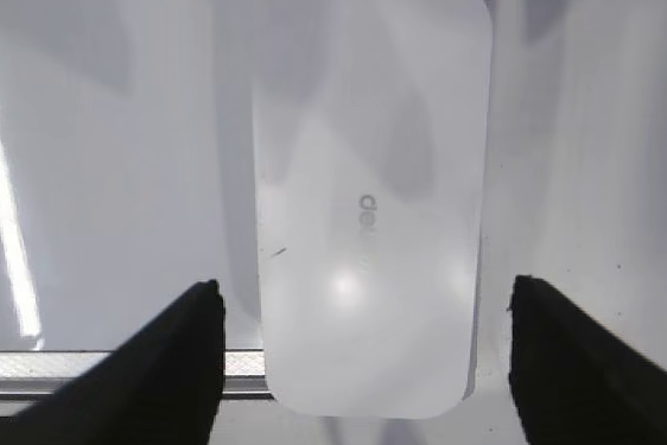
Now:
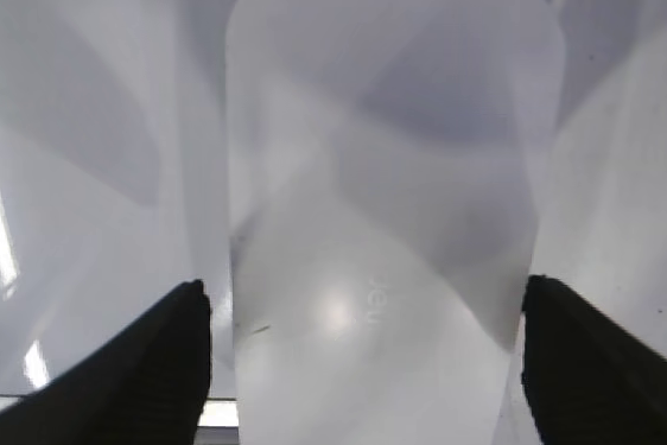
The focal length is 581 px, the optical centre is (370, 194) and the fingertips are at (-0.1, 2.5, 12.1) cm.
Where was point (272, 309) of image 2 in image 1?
[287, 235]
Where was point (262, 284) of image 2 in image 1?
[279, 213]
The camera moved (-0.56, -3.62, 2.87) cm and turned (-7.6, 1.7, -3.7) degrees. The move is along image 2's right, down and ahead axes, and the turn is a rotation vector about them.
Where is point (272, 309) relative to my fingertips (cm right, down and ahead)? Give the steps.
In image 1: (287, 235)
Lens distortion: small
Corrected for the turn = (287, 235) rotated by (7.6, -1.7, 3.7) degrees = (269, 152)
Parallax in y = 152 − 309 = -157 px
Pixels from centre = 152 − 194 = -42 px
Depth = (focal length × move down − pixels from centre × move ahead) / parallax = (581 × (-3.62) − (-42) × 2.87) / (-157) = (-2103.22 − (-120.54)) / (-157) = -1982.68 / (-157) = 12.6 cm
Right of the camera = (x − centre x) × depth / focal length = (272 − 370) × 12.6 / 581 = -2.1 cm
Down from the camera = (y − centre y) × depth / focal length = (309 − 194) × 12.6 / 581 = 2.5 cm
From the fingertips = (right, down, depth) − fingertips = (-2.1, 2.5, 12.6) − (-0.1, 2.5, 12.1) = (-2.0, 0.0, 0.5) cm
Between the fingers? maybe
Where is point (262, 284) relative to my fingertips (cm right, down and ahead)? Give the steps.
In image 1: (279, 213)
Lens distortion: small
Corrected for the turn = (279, 213) rotated by (7.6, -1.7, 3.7) degrees = (262, 129)
Parallax in y = 129 − 284 = -155 px
Pixels from centre = 129 − 194 = -65 px
Depth = (focal length × move down − pixels from centre × move ahead) / parallax = (581 × (-3.62) − (-65) × 2.87) / (-155) = (-2103.22 − (-186.55)) / (-155) = -1916.67 / (-155) = 12.4 cm
Right of the camera = (x − centre x) × depth / focal length = (262 − 370) × 12.4 / 581 = -2.3 cm
Down from the camera = (y − centre y) × depth / focal length = (284 − 194) × 12.4 / 581 = 1.9 cm
From the fingertips = (right, down, depth) − fingertips = (-2.3, 1.9, 12.4) − (-0.1, 2.5, 12.1) = (-2.2, -0.6, 0.3) cm
Between the fingers? maybe
